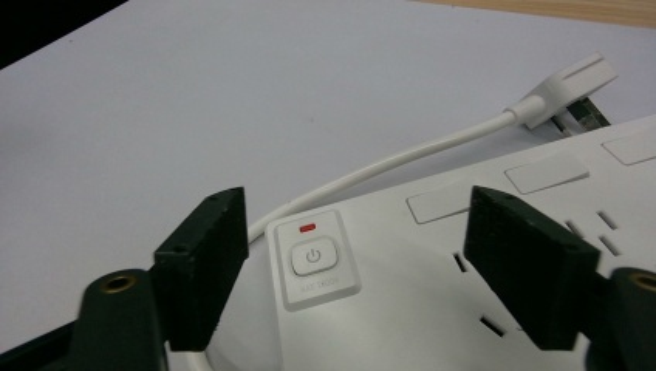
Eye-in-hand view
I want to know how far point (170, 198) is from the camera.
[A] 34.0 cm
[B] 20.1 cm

B

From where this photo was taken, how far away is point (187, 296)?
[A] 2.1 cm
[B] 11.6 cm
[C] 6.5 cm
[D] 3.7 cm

C

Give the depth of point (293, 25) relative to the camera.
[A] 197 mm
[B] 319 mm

B

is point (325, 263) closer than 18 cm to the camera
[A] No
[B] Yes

B

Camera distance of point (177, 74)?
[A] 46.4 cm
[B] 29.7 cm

B

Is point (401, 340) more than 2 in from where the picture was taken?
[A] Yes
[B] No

A

